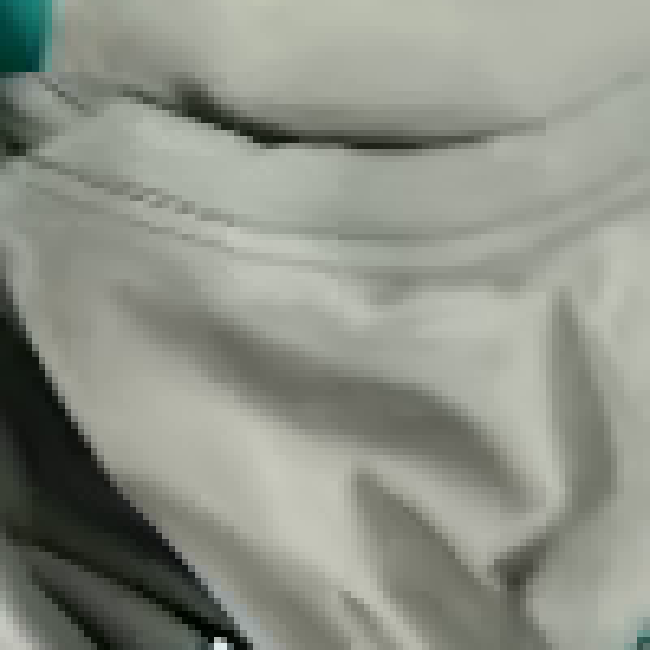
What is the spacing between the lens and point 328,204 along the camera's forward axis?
0.369 meters

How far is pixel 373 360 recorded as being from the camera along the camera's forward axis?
1.182ft

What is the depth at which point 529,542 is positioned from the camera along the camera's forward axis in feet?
1.158

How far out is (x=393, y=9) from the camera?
362 millimetres

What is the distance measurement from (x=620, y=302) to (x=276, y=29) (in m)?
0.110

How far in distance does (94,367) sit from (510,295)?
0.345 ft

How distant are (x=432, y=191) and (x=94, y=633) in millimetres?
135

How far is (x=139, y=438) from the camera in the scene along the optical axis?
370mm

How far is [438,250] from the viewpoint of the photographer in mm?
360

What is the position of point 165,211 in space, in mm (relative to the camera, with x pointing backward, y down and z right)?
(-387, -29, -41)

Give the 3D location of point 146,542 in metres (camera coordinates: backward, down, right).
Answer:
(-0.385, 0.057, -0.047)

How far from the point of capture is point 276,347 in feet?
1.206

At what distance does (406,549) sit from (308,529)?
0.079 feet

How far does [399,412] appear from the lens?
355 millimetres

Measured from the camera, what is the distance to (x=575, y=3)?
13.51 inches

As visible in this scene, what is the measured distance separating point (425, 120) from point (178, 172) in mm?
67

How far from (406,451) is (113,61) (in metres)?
0.138

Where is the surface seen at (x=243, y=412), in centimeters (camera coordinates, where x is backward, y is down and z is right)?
(-36.1, 2.1, -2.0)
